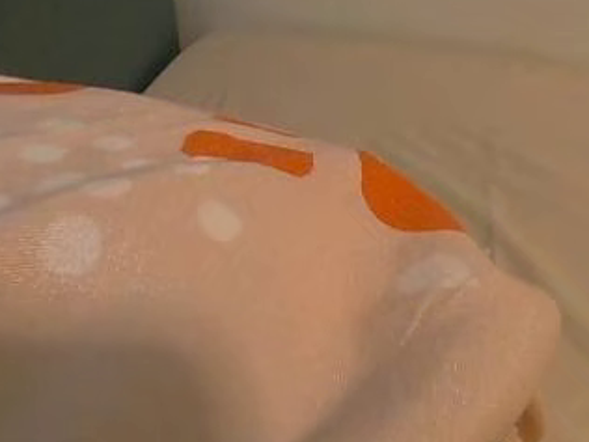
<question>Is the point at (461, 241) nearer the camera than the point at (291, 379), or is it the reverse?</question>
<answer>The point at (291, 379).</answer>
<question>Between the point at (461, 241) and the point at (541, 327), how far is it? (in cm) No need to be exact.</question>
<answer>2 cm.</answer>
<question>What's the camera depth reading for the point at (425, 172)? (in cm) No need to be exact.</question>
<answer>72 cm.</answer>
<question>How far into the scene is the point at (209, 359), counting from the camera? (in cm) No need to be exact.</question>
<answer>8 cm.</answer>
<question>What's the camera depth reading for the point at (235, 25)? (in cm) No need to be exact.</question>
<answer>93 cm.</answer>
<question>what depth is the point at (541, 327) at
(in cm) No need to be exact.</question>
<answer>8 cm.</answer>
<question>Measure the straight-line distance from the point at (291, 379) to the point at (425, 172). (in cm) No need to be exact.</question>
<answer>66 cm.</answer>
